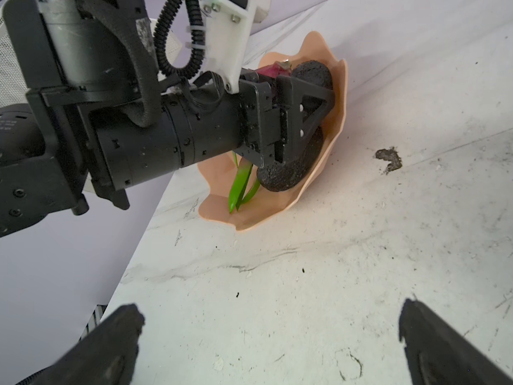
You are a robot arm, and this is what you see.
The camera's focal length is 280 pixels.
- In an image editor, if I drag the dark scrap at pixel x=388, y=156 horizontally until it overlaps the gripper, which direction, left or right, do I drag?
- left
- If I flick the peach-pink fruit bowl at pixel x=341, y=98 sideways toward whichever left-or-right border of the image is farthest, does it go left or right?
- left
